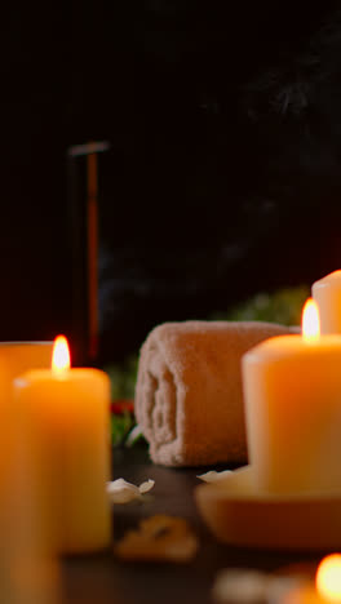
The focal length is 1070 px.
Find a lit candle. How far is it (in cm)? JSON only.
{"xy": [69, 448], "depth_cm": 53.7}
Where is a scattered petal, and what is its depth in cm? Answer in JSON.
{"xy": [159, 541], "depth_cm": 53.9}
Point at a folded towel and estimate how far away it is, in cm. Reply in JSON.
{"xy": [195, 390], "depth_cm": 78.2}
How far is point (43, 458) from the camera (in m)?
0.538
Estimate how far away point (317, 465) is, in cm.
54.8
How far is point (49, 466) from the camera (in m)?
0.537
